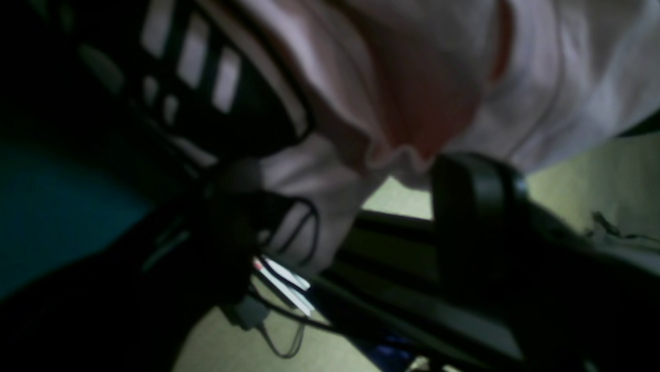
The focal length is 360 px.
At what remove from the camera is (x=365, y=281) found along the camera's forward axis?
200mm

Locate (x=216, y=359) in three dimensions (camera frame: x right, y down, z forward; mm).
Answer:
(-252, 388, 795)

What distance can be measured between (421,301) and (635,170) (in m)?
1.99

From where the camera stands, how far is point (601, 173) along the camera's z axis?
1.43 m

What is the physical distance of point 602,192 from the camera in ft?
4.72

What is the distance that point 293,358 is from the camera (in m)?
0.87

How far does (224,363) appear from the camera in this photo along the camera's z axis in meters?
0.80

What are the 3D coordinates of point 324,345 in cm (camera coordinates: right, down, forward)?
(-1.4, 41.3, 90.6)

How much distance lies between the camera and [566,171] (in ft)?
4.29

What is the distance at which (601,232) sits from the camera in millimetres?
1440

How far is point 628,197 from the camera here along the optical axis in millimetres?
1555

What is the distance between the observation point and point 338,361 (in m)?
0.92

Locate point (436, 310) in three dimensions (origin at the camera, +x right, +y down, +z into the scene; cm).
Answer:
(5.2, 6.1, 16.9)

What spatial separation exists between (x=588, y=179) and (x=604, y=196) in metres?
0.16

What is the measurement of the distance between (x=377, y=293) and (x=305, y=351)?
2.574 feet
